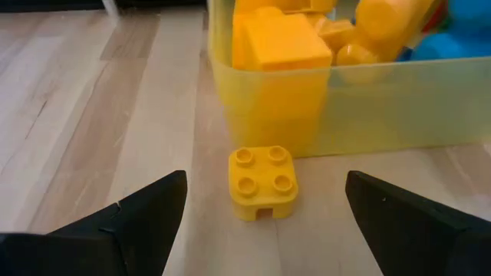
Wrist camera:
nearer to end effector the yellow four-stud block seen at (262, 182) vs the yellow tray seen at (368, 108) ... yellow four-stud block
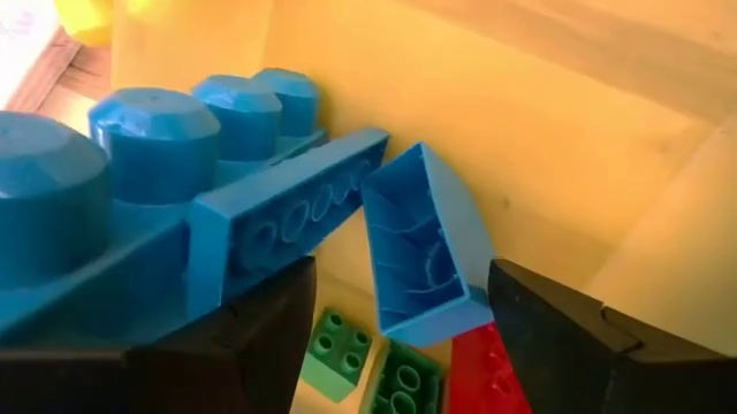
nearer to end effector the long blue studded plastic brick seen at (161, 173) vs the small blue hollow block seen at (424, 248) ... small blue hollow block
